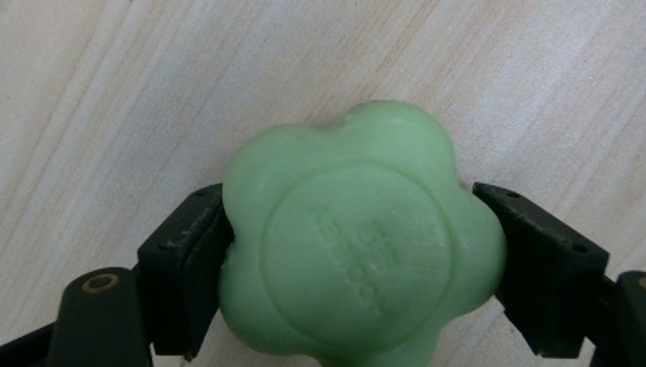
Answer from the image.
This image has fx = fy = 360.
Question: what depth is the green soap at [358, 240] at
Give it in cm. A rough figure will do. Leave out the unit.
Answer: 6

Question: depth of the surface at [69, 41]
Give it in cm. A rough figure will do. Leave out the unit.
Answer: 10

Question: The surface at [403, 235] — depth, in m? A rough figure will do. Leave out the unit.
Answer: 0.06

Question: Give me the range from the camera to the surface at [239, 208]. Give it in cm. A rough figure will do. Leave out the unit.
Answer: 7

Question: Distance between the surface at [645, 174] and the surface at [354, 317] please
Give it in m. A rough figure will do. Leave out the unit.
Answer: 0.10

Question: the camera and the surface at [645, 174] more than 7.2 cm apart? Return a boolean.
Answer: true

